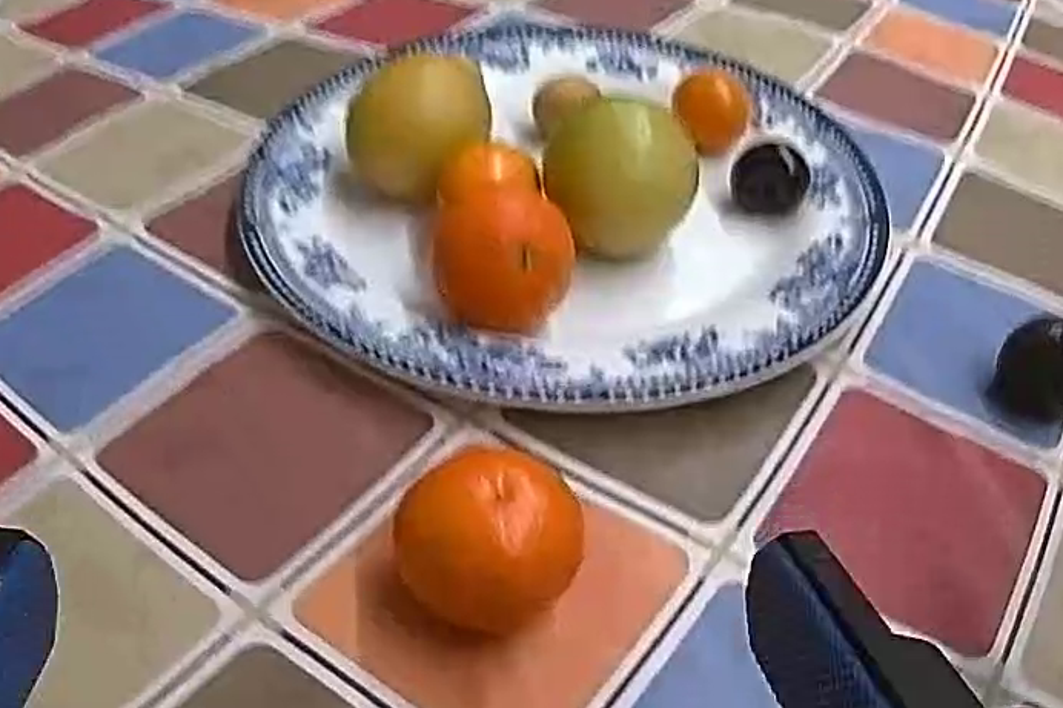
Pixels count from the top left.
> If a box is put right beside the green apple on its left-hand side in the picture, is it horizontally closer to the loose dark plum than the green apple is?
Options: no | yes
no
> If the photo were mistakenly rotated 180 degrees and then flipped top-to-bottom, which side of centre would the blue-and-white plate located at 813,301 be on, left or right?
Options: left | right
left
> If we want the loose dark plum and the loose orange located at 490,539 less likely to touch, which way should the loose orange located at 490,539 be nudged sideways in the picture, left or right?
Options: right | left
left
> If the loose orange located at 490,539 were perfectly sharp in this shot, would any blur on the green apple come from it being behind the focus or in front of the focus?
Options: behind the focus | in front of the focus
behind the focus
> Moving the loose orange located at 490,539 and the green apple only sideways so that one eclipses the other as seen from the camera, which gets eclipsed, the green apple or the loose orange located at 490,539?
Options: the loose orange | the green apple
the green apple
> Swinging the camera left or right: which one points it more away from the blue-and-white plate located at 813,301?
Options: left | right
left
